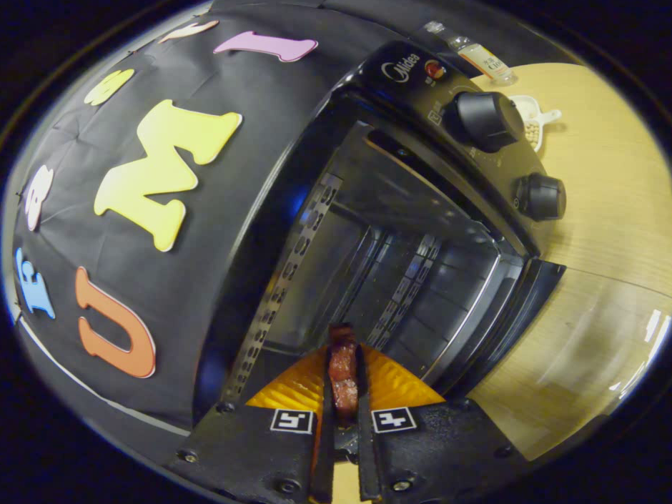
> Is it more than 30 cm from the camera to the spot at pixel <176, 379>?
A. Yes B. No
A
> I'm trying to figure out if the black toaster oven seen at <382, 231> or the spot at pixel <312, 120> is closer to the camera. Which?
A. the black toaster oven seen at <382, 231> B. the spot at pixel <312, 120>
B
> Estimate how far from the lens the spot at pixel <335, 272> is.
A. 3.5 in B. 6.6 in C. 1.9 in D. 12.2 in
D
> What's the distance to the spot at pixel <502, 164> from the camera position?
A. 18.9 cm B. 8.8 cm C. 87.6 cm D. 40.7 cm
B
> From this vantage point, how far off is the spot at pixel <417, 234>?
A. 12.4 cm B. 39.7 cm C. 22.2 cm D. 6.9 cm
C
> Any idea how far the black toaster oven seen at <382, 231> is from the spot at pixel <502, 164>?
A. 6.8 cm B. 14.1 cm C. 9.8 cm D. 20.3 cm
D
